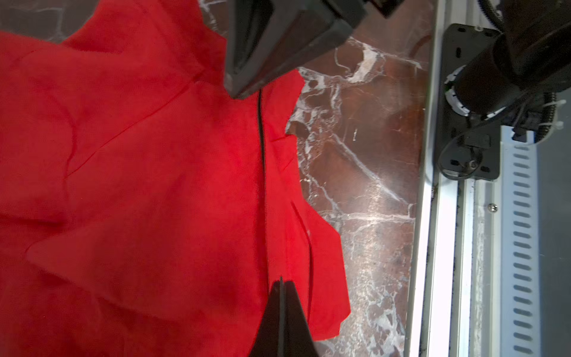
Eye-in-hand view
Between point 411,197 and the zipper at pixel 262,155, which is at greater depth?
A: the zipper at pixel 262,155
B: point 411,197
B: point 411,197
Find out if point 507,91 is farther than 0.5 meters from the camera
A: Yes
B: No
B: No
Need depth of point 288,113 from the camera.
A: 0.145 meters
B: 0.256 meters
B: 0.256 meters
